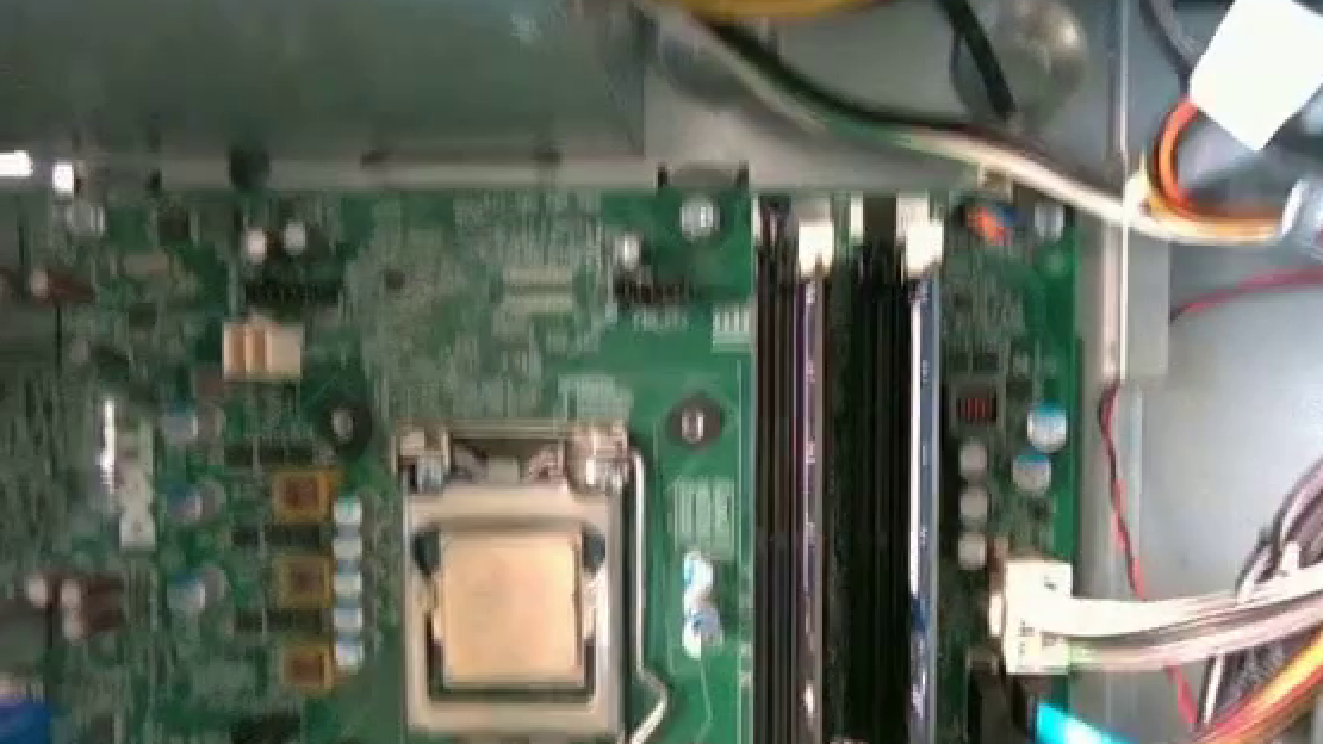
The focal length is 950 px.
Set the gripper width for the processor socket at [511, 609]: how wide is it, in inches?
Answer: around 1.8 in
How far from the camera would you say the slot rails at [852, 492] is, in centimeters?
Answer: around 19.5 cm
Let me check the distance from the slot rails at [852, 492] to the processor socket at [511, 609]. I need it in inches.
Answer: around 3.0 in
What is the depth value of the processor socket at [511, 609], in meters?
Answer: around 0.198 m
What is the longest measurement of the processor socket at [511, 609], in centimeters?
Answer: around 6.6 cm
